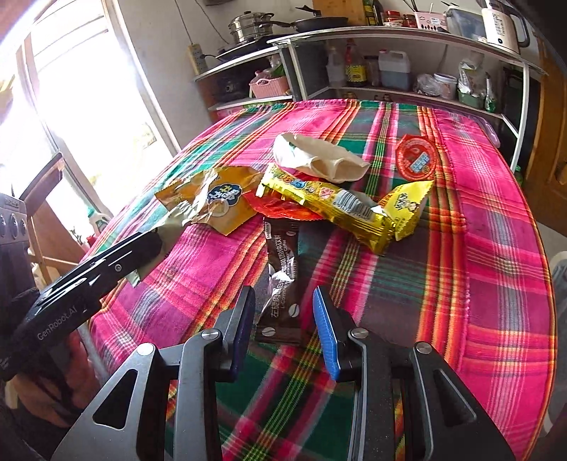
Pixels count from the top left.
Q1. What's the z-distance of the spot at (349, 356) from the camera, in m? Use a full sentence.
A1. Seen from the camera, the spot at (349, 356) lies at a depth of 0.069 m.

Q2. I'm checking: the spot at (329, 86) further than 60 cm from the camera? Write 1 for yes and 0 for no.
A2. 1

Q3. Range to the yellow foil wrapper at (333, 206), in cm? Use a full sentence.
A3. The z-distance from the camera to the yellow foil wrapper at (333, 206) is 14.0 cm.

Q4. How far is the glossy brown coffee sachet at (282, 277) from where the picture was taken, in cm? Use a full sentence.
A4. The distance from the camera to the glossy brown coffee sachet at (282, 277) is 13.9 cm.

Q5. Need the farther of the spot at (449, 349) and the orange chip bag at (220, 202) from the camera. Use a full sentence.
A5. Between the orange chip bag at (220, 202) and the spot at (449, 349), the one that lies farther from the camera is the orange chip bag at (220, 202).

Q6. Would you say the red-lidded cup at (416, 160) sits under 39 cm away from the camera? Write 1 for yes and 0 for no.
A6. 1

